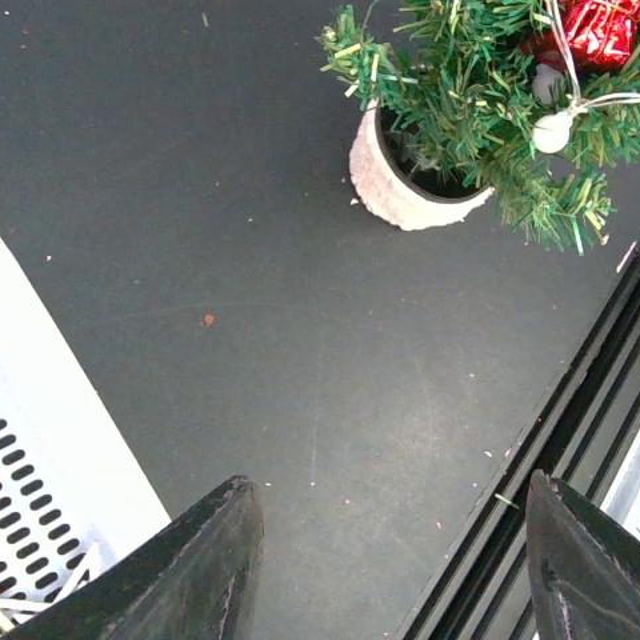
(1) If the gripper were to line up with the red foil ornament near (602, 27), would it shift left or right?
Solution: right
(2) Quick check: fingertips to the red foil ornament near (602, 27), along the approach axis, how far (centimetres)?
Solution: Around 15.6 centimetres to go.
